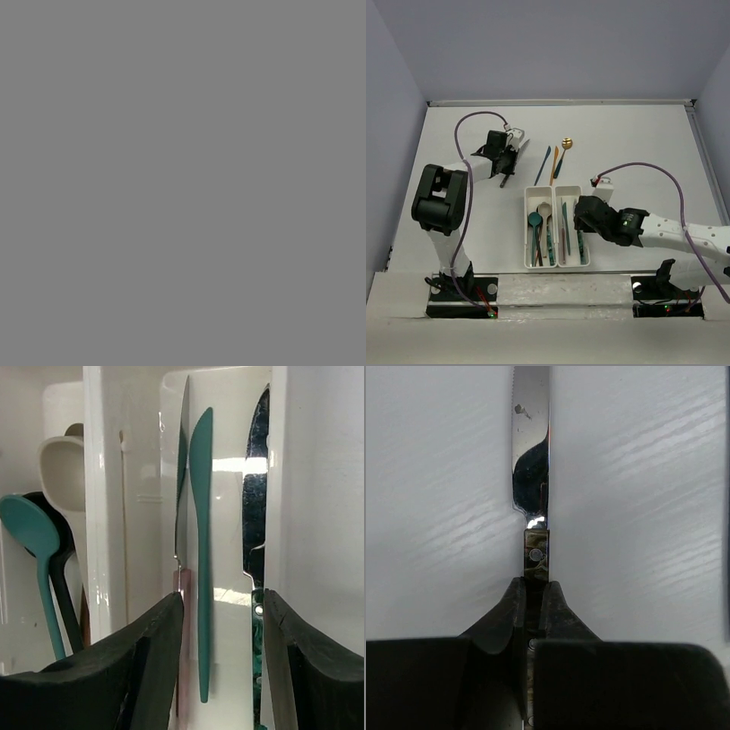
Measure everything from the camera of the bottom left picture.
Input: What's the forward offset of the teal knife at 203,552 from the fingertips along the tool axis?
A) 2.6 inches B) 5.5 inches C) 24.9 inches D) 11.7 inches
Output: A) 2.6 inches
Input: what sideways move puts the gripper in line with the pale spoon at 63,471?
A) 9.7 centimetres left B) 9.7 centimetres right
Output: A) 9.7 centimetres left
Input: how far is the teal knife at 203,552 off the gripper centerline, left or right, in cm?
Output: 1.5 centimetres left
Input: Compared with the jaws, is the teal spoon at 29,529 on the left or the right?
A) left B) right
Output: A) left
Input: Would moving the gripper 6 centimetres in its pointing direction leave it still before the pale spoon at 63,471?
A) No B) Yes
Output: B) Yes
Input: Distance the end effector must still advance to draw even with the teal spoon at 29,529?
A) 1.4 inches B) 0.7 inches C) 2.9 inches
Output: C) 2.9 inches
